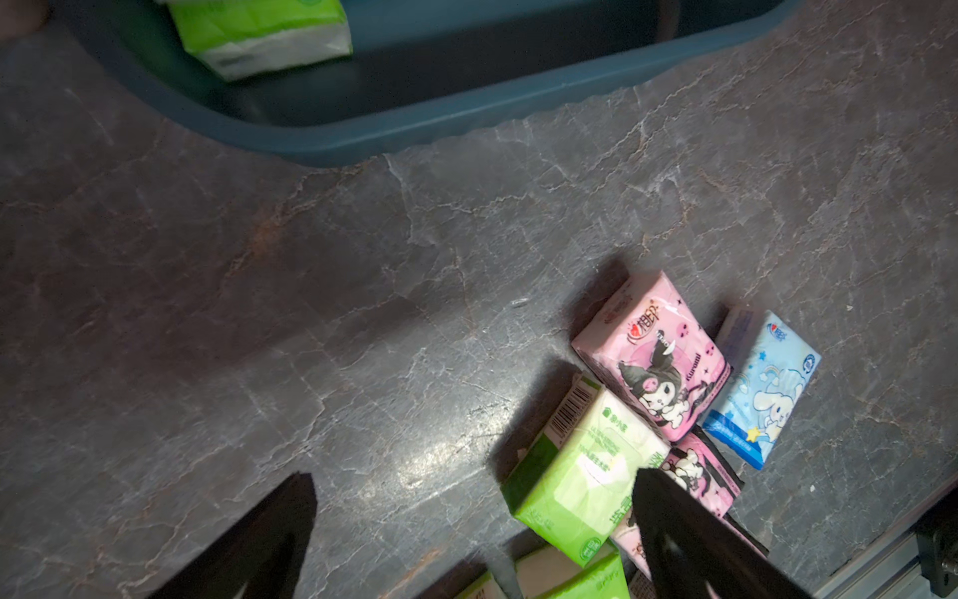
lateral gap from the fingertips to the end light blue packet at [773, 360]:
right: 16.7 cm
lateral gap from the fingertips to the pink case at [646, 348]:
right: 8.4 cm
lateral gap from the fingertips to the green packet at [567, 489]:
right: 4.4 cm
wrist-cam vertical offset from the gripper's centerline to the green packet at [567, 489]:
down: 6.1 cm
forward distance from fingertips along the gripper's pointing direction to the end light blue packet at [773, 360]:
9.0 cm
the pink case at [646, 348] approach depth from the jaw tips:
7.5 cm
lens-to-green packet at [567, 489] distance:
16.0 cm
